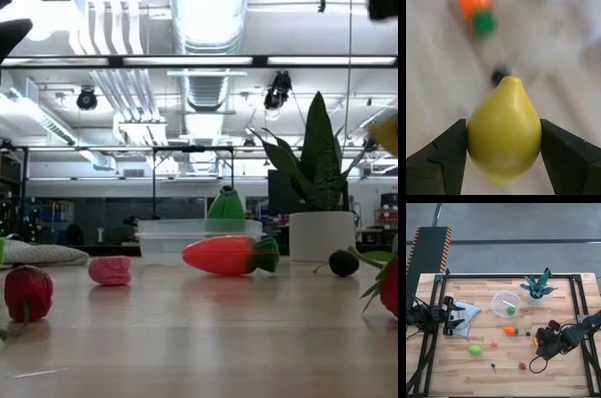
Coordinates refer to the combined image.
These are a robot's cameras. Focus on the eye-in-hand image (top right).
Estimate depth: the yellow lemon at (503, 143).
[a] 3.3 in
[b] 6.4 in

[a]

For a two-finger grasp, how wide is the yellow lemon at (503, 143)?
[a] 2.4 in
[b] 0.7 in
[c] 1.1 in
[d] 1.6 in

[d]

